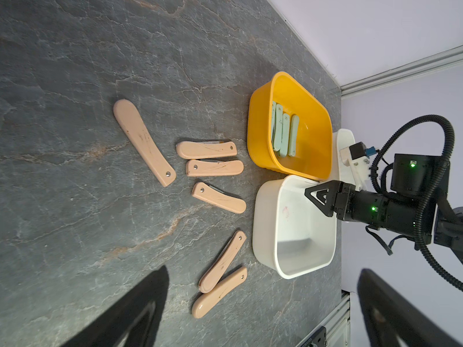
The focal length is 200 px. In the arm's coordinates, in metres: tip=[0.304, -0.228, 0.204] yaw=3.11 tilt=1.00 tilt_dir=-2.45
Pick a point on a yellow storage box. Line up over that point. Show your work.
Yellow storage box: pixel (256, 99)
Where the gripper would land: (129, 235)
Error right in the picture ≈ 0.171 m
Error up in the picture ≈ 0.196 m
Picture right, in the arm's axes = (cos(yaw), sin(yaw)) = (cos(3.11), sin(3.11)) = (-1.000, 0.032)
Picture up, in the arm's axes = (-sin(yaw), cos(yaw)) = (-0.032, -1.000)
Move = error right × picture right + error up × picture up = 0.171 × (-1.000, 0.032) + 0.196 × (-0.032, -1.000) = (-0.177, -0.191) m
Target = tip + move = (0.304, -0.228) + (-0.177, -0.191) = (0.127, -0.419) m
Length of the move = √((-0.177)² + (-0.191)²) = 0.260 m
Already lined up (within 0.02 m)? 0.260 ≥ 0.02, so no
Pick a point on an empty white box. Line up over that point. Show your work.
Empty white box: pixel (265, 225)
Where the gripper would land: (129, 235)
Error right in the picture ≈ 0.188 m
Error up in the picture ≈ -0.007 m (as if seen from straight overhead; perspective puts the point's pixel above the landing spot)
Picture right, in the arm's axes = (cos(yaw), sin(yaw)) = (cos(3.11), sin(3.11)) = (-1.000, 0.032)
Picture up, in the arm's axes = (-sin(yaw), cos(yaw)) = (-0.032, -1.000)
Move = error right × picture right + error up × picture up = 0.188 × (-1.000, 0.032) + (-0.007) × (-0.032, -1.000) = (-0.188, 0.013) m
Target = tip + move = (0.304, -0.228) + (-0.188, 0.013) = (0.116, -0.215) m
Length of the move = √((-0.188)² + 0.013²) = 0.188 m
Already lined up (within 0.02 m)? 0.188 ≥ 0.02, so no
